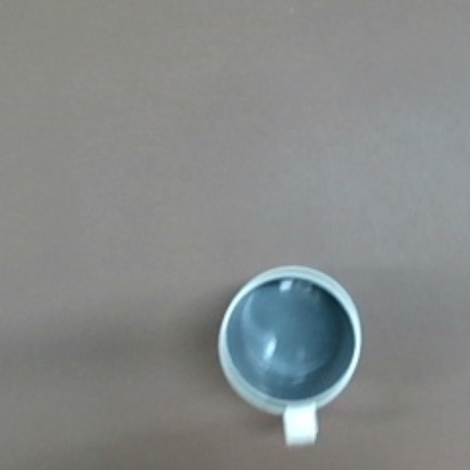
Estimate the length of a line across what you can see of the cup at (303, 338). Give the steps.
Real size ≈ 9.2 cm
Edges: (245, 397), (349, 293)
Apparent size = √((349 - 245)² + (397 - 293)²) = 147 px
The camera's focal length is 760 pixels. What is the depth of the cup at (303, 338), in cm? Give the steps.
Depth = focal length × real size / apparent size = 760 × 9.2 / 147 = 47.6 cm
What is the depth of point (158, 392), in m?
0.537
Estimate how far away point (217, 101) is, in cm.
50.7
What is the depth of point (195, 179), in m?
0.515
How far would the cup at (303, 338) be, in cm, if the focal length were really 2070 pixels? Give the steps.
Depth = focal length × real size / apparent size = 2070 × 9.2 / 147 = 129.6 cm
